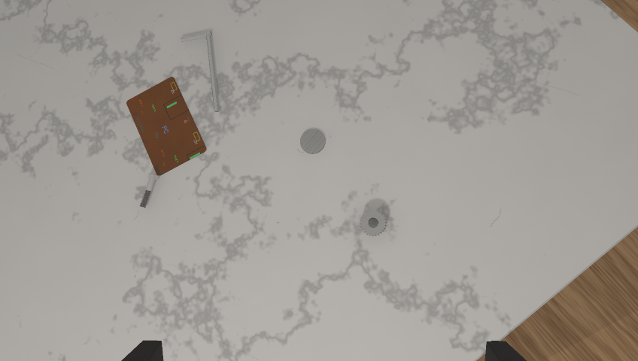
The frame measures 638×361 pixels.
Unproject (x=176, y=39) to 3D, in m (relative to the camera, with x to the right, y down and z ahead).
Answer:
(-0.143, -0.142, 0.406)

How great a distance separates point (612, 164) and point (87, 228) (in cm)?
47.0

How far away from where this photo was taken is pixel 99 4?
42.4 cm

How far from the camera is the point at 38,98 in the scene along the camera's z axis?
0.415 metres

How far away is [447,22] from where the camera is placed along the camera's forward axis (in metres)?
0.373

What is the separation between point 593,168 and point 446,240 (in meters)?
0.135

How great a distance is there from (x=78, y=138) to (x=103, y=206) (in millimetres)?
76

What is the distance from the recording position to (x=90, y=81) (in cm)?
41.1

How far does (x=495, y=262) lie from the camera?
33.5 cm

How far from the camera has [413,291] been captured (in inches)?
13.34

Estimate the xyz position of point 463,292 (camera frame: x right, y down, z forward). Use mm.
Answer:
(119, 93, 334)

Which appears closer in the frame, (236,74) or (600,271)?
(236,74)

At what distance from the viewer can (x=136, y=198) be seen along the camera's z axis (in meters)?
0.384

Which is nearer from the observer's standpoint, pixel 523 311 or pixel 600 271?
pixel 523 311

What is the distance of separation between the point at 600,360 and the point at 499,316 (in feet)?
2.631

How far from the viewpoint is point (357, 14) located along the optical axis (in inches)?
15.19

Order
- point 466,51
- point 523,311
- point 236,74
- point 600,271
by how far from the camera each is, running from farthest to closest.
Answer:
point 600,271, point 236,74, point 466,51, point 523,311
